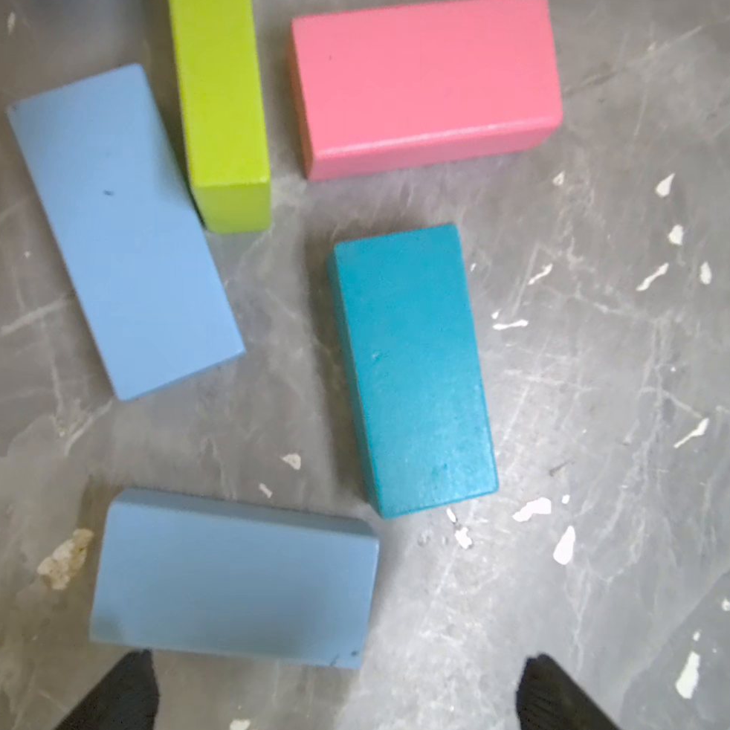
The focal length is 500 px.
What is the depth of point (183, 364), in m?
0.104
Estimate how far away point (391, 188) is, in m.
0.123
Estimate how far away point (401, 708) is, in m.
0.129
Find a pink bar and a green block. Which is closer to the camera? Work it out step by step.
Pink bar: at (421, 84), depth ≈ 10.8 cm
Green block: at (213, 21), depth ≈ 8.8 cm
Depths: 8.8 < 10.8
Answer: green block
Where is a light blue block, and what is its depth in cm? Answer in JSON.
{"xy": [89, 130], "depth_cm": 9.9}
